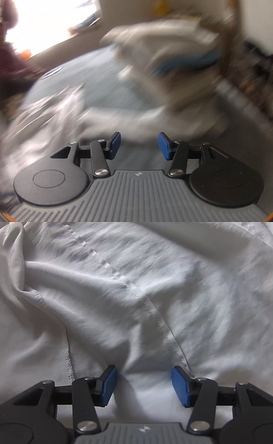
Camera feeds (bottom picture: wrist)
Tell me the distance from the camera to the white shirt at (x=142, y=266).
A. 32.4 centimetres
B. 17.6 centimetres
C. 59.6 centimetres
B
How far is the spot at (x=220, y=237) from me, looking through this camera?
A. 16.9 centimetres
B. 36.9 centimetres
A
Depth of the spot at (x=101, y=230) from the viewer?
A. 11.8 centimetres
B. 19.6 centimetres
B
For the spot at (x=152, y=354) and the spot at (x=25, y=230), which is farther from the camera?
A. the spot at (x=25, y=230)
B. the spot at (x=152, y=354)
A
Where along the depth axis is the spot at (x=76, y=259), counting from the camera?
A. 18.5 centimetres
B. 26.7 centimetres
A
